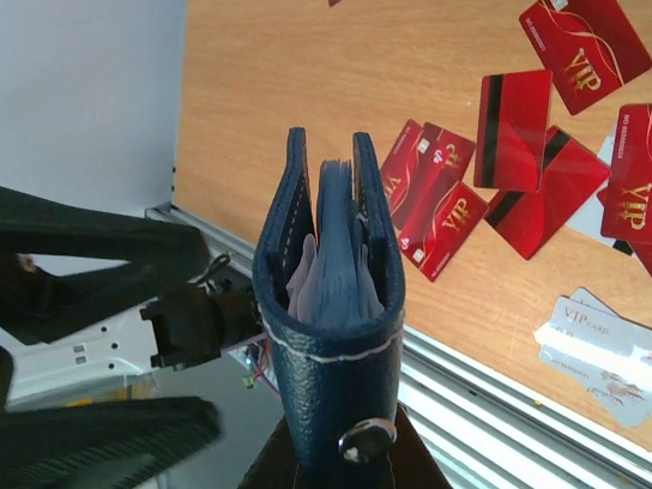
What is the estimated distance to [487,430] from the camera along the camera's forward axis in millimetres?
385

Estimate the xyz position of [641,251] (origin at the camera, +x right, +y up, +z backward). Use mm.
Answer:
(204, -4, -295)

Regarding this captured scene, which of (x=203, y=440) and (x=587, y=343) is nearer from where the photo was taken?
(x=203, y=440)

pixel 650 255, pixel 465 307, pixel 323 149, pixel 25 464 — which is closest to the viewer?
pixel 25 464

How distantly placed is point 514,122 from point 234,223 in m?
0.379

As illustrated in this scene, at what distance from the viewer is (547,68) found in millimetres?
327

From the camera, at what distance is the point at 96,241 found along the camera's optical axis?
129 mm

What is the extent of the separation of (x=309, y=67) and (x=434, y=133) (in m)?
0.171

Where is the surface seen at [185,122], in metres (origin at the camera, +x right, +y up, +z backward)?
(-0.200, 0.173, -0.678)

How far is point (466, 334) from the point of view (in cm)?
39.1

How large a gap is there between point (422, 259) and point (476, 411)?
13.7 cm

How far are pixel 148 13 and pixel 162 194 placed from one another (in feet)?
0.888

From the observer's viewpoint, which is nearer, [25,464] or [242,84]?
[25,464]

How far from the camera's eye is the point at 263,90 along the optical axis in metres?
0.549

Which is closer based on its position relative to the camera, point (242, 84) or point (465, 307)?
point (465, 307)

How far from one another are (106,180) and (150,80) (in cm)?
16.3

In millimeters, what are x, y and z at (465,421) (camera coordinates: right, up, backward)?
(121, -153, -399)

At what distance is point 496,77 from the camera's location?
0.353m

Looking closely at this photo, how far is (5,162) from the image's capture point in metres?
0.623

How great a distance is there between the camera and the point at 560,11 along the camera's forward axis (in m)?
0.317

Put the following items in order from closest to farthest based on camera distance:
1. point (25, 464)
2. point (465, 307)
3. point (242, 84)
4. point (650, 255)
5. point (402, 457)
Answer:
point (402, 457), point (25, 464), point (650, 255), point (465, 307), point (242, 84)

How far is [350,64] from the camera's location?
1.486ft

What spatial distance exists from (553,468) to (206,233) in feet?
1.642
